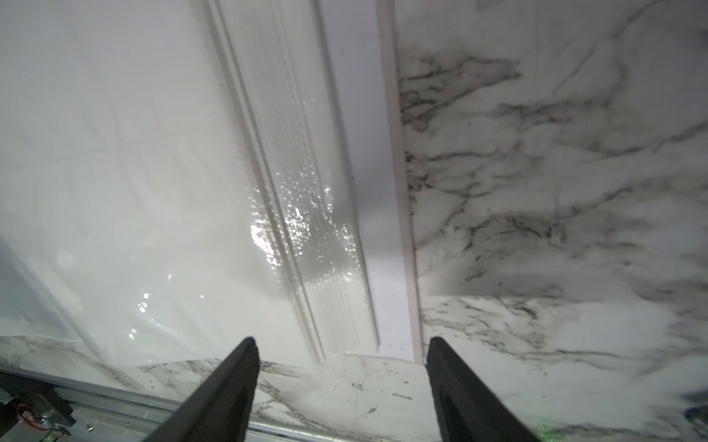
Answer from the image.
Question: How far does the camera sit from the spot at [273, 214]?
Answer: 11.4 cm

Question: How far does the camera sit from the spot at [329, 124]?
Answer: 9.2 cm

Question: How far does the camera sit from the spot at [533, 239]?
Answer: 9.2 cm

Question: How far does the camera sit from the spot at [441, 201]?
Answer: 9.4 cm

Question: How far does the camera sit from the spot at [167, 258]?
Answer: 13.9 cm

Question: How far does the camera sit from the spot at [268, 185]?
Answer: 10.8 cm

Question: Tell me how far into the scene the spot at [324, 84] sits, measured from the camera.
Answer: 8.6 cm

